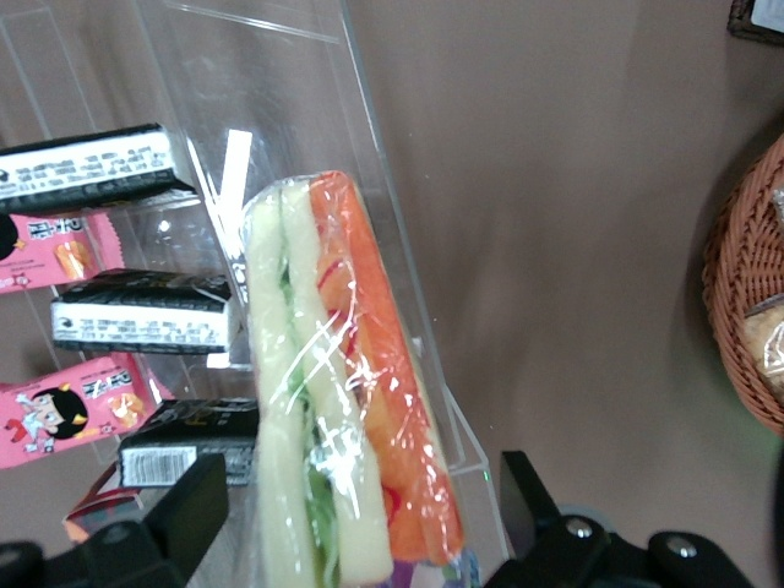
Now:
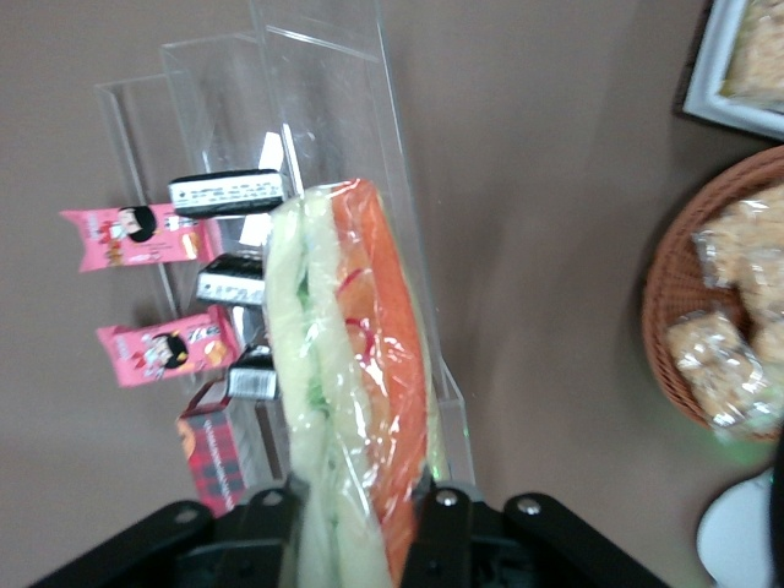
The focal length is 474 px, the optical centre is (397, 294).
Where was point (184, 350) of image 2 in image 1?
[80, 412]
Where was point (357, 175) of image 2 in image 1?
[311, 147]
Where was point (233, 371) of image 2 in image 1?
[126, 452]
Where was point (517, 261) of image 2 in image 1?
[536, 247]
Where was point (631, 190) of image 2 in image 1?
[680, 141]
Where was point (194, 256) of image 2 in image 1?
[79, 277]
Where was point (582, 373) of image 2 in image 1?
[630, 386]
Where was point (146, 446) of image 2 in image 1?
[61, 534]
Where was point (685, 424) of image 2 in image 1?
[764, 440]
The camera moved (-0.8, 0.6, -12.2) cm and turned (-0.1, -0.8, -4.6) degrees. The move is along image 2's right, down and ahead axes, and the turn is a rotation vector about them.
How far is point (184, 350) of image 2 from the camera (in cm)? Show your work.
In image 1: (80, 412)
Lens distortion: small
Without the rotation = (80, 412) rotated by (0.1, 0.8, 4.6) degrees = (81, 385)
Parallax in x = 81 − 184 = -103 px
Pixels from centre = 81 − 397 = -316 px
Depth = (focal length × move right − pixels from centre × move ahead) / parallax = (474 × (-0.8) − (-316) × (-12.2)) / (-103) = (-379.2 − 3855.2) / (-103) = -4234.4 / (-103) = 41.1 cm
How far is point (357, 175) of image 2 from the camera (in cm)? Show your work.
In image 1: (311, 147)
Lens distortion: small
Without the rotation = (311, 147) rotated by (0.1, 0.8, 4.6) degrees = (330, 140)
Parallax in y = 140 − 175 = -35 px
Pixels from centre = 140 − 294 = -154 px
Depth = (focal length × move down − pixels from centre × move ahead) / parallax = (474 × 0.6 − (-154) × (-12.2)) / (-35) = (284.4 − 1878.8) / (-35) = -1594.4 / (-35) = 45.6 cm
